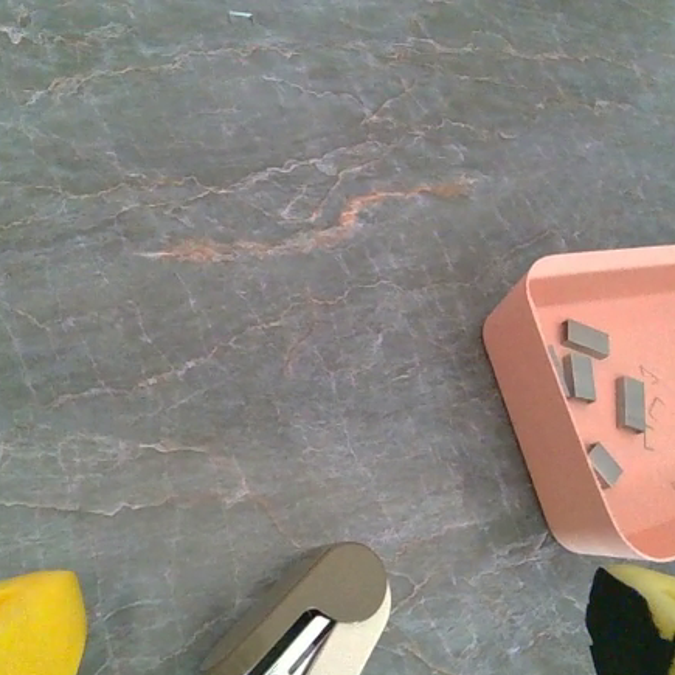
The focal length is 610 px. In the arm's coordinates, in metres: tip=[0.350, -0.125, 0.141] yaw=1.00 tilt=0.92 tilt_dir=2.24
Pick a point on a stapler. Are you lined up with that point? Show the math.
Stapler: at (303, 644)
Spot straight below the gripper: (188, 616)
Error right in the image ~ 0.034 m
Error up in the image ~ -0.009 m
Image right, in the arm's axes = (cos(yaw), sin(yaw)) = (cos(1.00), sin(1.00)) = (0.540, 0.841)
Image up, in the arm's axes = (-sin(yaw), cos(yaw)) = (-0.841, 0.540)
Move = error right * image right + error up * image up = 0.034 * (0.540, 0.841) + (-0.009) * (-0.841, 0.540) = (0.026, 0.024) m
New position = tip + move = (0.350, -0.125) + (0.026, 0.024) = (0.376, -0.101) m
Distance to move = sqrt(0.026**2 + 0.024**2) = 0.035 m
Lined up (within 0.02 m)? 0.035 >= 0.02, so no
